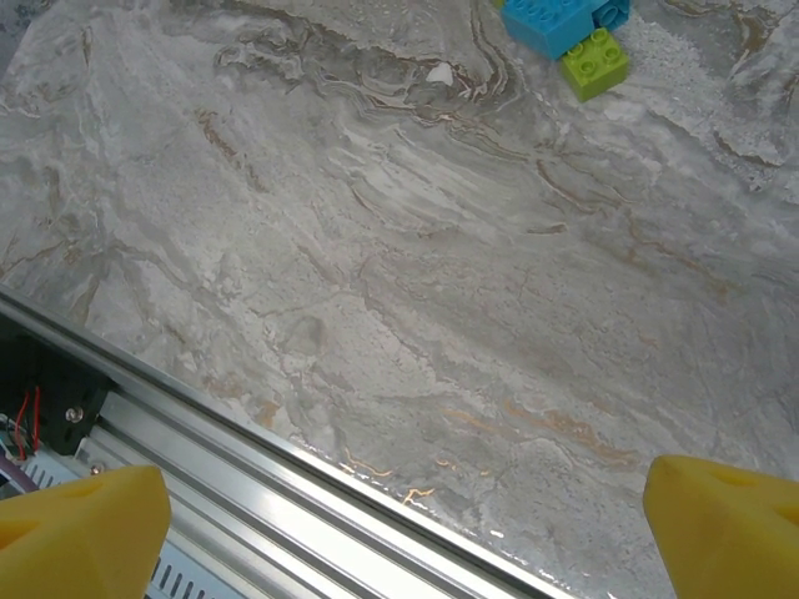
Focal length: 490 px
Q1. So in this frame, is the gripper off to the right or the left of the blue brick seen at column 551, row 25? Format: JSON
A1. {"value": "left"}

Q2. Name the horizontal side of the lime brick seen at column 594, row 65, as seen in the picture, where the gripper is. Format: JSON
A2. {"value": "left"}

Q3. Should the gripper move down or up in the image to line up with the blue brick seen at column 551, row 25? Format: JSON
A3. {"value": "up"}

